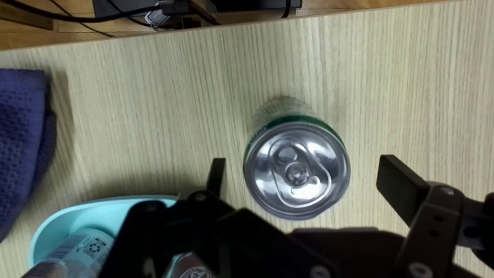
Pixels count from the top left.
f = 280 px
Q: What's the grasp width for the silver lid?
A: 5.5 cm.
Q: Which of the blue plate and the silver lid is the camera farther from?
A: The blue plate.
